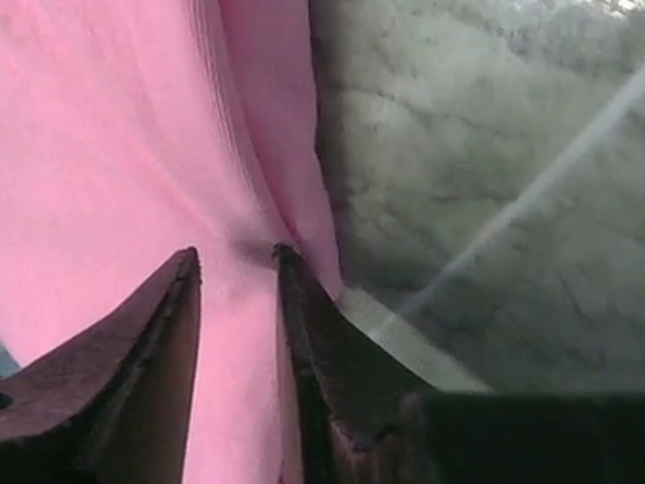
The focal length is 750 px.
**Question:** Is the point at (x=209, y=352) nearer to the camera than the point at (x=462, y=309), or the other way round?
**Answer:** The point at (x=462, y=309).

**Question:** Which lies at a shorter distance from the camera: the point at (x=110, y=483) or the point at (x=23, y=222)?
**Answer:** The point at (x=110, y=483).

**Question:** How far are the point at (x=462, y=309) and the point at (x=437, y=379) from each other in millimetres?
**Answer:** 20 mm.

